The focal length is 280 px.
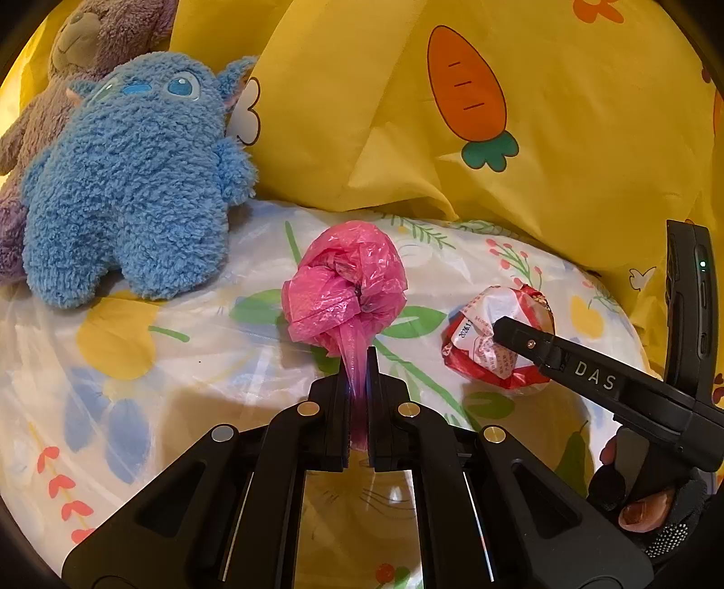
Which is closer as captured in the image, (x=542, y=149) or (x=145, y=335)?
(x=145, y=335)

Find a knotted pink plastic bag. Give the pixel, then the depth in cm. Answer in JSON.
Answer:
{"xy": [346, 283], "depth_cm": 10.3}

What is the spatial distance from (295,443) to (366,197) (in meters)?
0.184

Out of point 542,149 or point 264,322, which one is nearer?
point 264,322

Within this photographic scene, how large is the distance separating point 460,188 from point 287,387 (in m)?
0.266

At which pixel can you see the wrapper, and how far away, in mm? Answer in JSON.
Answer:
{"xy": [489, 345], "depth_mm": 157}

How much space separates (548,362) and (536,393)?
0.095 m

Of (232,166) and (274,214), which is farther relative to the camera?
(274,214)

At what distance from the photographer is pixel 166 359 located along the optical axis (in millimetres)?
118

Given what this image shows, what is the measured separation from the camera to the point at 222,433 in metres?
0.063

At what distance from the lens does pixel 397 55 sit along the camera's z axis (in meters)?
0.112

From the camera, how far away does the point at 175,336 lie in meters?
0.128

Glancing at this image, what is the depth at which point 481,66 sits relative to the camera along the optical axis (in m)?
0.178

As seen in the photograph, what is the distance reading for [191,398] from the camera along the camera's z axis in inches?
4.37

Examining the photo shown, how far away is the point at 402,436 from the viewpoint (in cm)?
6.9

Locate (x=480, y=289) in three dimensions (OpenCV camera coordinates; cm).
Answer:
(10.7, 0.1, 22.6)

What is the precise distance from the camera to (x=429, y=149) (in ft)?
0.816

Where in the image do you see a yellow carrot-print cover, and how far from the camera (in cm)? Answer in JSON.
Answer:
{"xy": [453, 113], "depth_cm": 21.9}

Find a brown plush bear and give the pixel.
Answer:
(68,59)

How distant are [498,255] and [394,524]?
0.252m

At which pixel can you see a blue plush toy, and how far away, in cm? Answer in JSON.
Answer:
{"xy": [131, 190], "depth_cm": 10.8}

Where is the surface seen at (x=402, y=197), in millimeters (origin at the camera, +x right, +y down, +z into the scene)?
(40, -83, 239)
